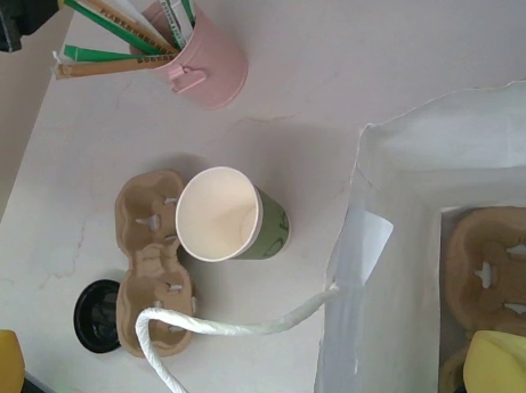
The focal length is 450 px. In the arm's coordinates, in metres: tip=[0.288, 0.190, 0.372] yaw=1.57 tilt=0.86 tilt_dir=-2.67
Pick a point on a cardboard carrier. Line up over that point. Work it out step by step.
Cardboard carrier: pixel (519, 279)
Where the gripper would land: (411, 332)
Error right in the image ~ 0.075 m
Error up in the image ~ 0.042 m
Image right, in the arm's axes = (cos(yaw), sin(yaw)) = (cos(1.57), sin(1.57)) = (0.001, 1.000)
Image up, in the arm's axes = (-sin(yaw), cos(yaw)) = (-1.000, 0.001)
Move = error right * image right + error up * image up = 0.075 * (0.001, 1.000) + 0.042 * (-1.000, 0.001) = (-0.042, 0.075) m
Goal = tip + move = (0.288, 0.190) + (-0.042, 0.075) = (0.246, 0.265) m
Distance to move = sqrt((-0.042)**2 + 0.075**2) = 0.086 m
Lined up already (within 0.02 m)? 0.086 >= 0.02, so no
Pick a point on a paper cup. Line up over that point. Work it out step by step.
Paper cup: pixel (223, 219)
Where the gripper would land: (411, 332)
Error right in the image ~ -0.193 m
Error up in the image ~ 0.113 m
Image right, in the arm's axes = (cos(yaw), sin(yaw)) = (cos(1.57), sin(1.57)) = (0.001, 1.000)
Image up, in the arm's axes = (-sin(yaw), cos(yaw)) = (-1.000, 0.001)
Move = error right * image right + error up * image up = -0.193 * (0.001, 1.000) + 0.113 * (-1.000, 0.001) = (-0.113, -0.193) m
Goal = tip + move = (0.288, 0.190) + (-0.113, -0.193) = (0.175, -0.003) m
Distance to move = sqrt((-0.113)**2 + (-0.193)**2) = 0.224 m
Lined up already (within 0.02 m)? 0.224 >= 0.02, so no
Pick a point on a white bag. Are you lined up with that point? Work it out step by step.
White bag: pixel (411, 182)
Where the gripper would land: (411, 332)
Error right in the image ~ 0.015 m
Error up in the image ~ 0.089 m
Image right, in the arm's axes = (cos(yaw), sin(yaw)) = (cos(1.57), sin(1.57)) = (0.001, 1.000)
Image up, in the arm's axes = (-sin(yaw), cos(yaw)) = (-1.000, 0.001)
Move = error right * image right + error up * image up = 0.015 * (0.001, 1.000) + 0.089 * (-1.000, 0.001) = (-0.089, 0.015) m
Goal = tip + move = (0.288, 0.190) + (-0.089, 0.015) = (0.199, 0.205) m
Distance to move = sqrt((-0.089)**2 + 0.015**2) = 0.090 m
Lined up (within 0.02 m)? 0.090 >= 0.02, so no
